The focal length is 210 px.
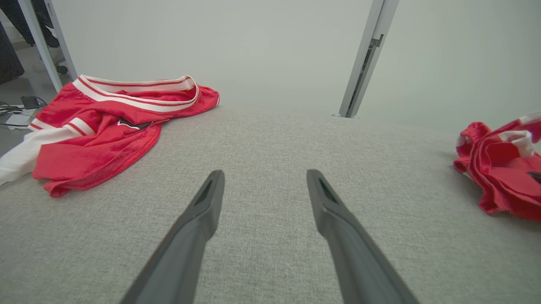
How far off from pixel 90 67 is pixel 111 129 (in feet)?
2.383

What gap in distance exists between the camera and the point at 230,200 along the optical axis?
206 mm

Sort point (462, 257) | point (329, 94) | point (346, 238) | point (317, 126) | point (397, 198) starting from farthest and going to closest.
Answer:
1. point (329, 94)
2. point (317, 126)
3. point (397, 198)
4. point (462, 257)
5. point (346, 238)

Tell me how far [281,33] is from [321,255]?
2.162ft

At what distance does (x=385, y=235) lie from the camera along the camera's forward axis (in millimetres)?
188

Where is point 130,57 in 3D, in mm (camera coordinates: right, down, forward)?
(-487, -361, 700)

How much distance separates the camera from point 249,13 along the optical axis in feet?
1.986

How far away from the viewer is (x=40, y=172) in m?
0.201

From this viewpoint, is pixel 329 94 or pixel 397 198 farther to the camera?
pixel 329 94

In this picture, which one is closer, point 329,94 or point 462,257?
point 462,257

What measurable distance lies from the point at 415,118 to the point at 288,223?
0.803 metres

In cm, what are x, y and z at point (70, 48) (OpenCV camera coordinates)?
(-70.5, -39.6, 68.6)

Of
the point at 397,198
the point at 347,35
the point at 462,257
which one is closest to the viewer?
the point at 462,257

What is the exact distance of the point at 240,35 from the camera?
2.106ft

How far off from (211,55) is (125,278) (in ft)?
2.293

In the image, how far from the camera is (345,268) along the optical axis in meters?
0.062

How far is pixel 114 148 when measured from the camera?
0.234 m

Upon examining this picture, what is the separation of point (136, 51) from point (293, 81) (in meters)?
0.548

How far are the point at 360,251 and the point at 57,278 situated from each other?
21.0 centimetres

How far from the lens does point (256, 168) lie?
0.818 feet

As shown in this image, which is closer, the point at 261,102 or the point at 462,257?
the point at 462,257

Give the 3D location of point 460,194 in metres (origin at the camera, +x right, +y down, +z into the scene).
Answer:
(0.230, 0.040, 0.241)

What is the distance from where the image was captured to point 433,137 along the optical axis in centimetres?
38.0
